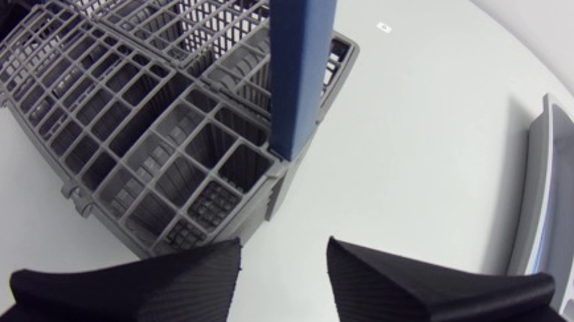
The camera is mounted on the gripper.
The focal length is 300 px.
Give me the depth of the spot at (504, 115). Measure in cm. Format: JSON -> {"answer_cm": 32.1}
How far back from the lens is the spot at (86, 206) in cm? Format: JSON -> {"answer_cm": 10.4}
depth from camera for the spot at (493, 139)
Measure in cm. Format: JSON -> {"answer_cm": 30.0}
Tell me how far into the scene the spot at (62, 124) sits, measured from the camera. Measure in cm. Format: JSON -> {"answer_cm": 12.0}
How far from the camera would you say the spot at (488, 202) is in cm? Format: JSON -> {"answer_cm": 26.3}
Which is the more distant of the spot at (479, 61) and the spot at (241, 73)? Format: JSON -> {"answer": "spot at (479, 61)"}
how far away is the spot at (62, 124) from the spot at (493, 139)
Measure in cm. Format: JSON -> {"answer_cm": 40.4}
